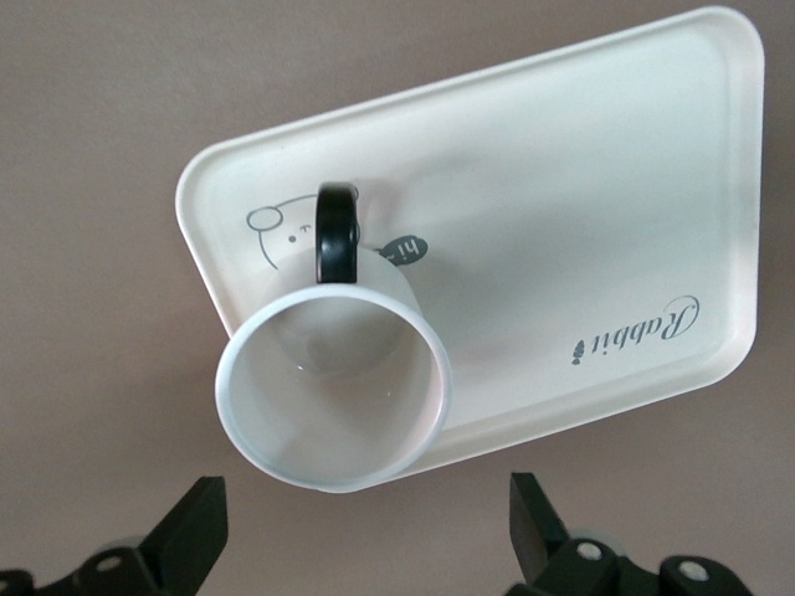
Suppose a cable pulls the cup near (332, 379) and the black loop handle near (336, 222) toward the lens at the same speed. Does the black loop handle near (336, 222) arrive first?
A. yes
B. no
A. yes
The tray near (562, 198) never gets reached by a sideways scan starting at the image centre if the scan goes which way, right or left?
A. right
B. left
B. left
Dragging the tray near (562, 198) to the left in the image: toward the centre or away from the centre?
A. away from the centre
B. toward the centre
B. toward the centre
